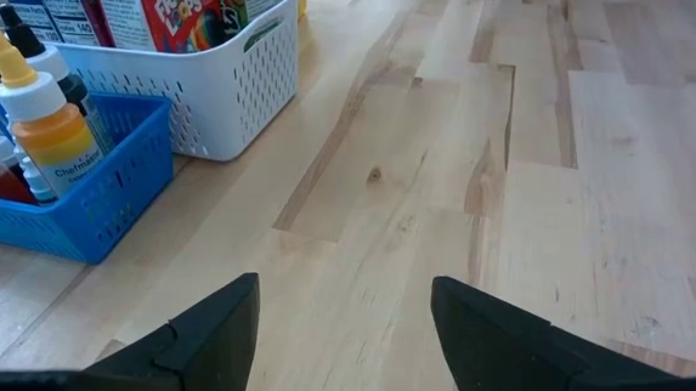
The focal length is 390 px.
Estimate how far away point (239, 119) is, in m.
0.278
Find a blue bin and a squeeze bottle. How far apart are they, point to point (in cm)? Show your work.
Blue bin: at (73, 230), depth: about 20.6 cm
Squeeze bottle: at (49, 129), depth: about 20.1 cm
Gap across the image: about 5.3 cm
Depth gap = 20.6 - 20.1 = 0.5 cm
Straight-line distance = sqrt(gap across the image^2 + depth gap^2) = sqrt(5.3^2 + 0.5^2) = 5.3 cm
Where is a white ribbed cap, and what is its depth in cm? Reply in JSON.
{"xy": [30, 102], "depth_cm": 19.2}
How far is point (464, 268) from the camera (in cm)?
21.1
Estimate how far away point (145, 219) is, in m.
0.259
